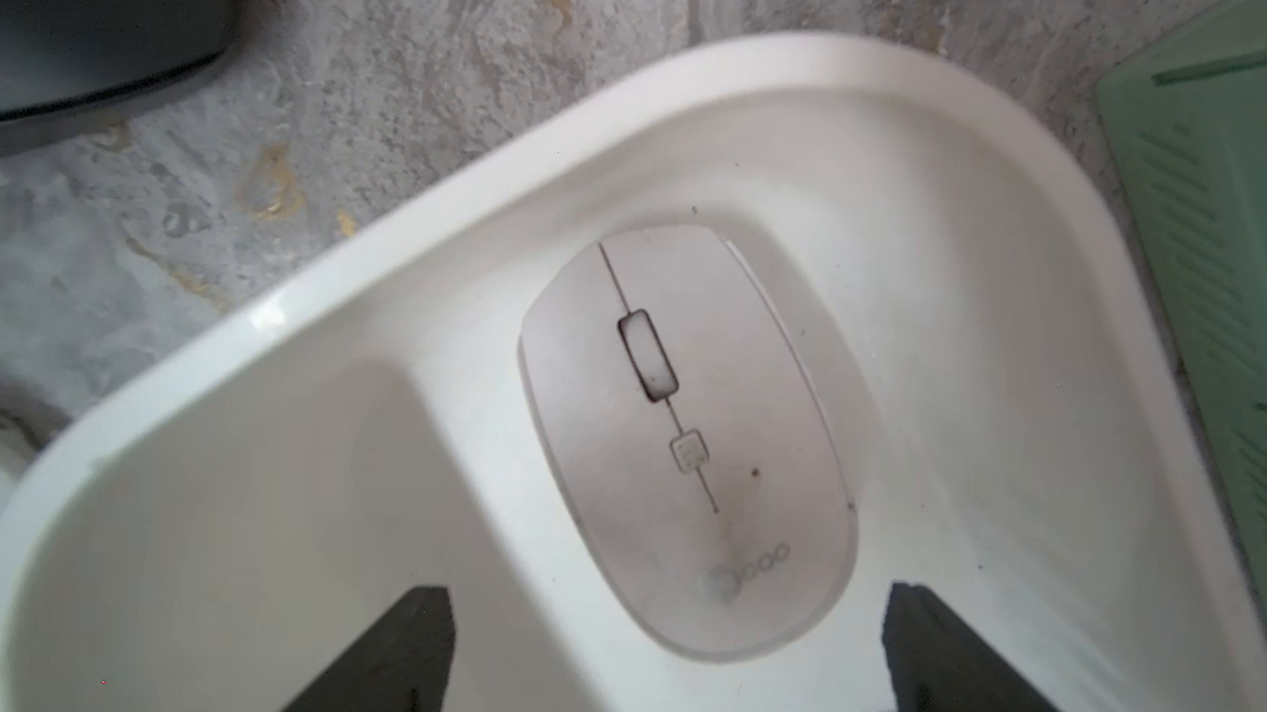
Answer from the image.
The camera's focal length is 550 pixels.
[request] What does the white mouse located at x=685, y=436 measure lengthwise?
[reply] Roughly 114 mm
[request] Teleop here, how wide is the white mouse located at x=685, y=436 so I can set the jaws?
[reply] Roughly 68 mm
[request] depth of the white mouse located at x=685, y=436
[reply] Roughly 138 mm
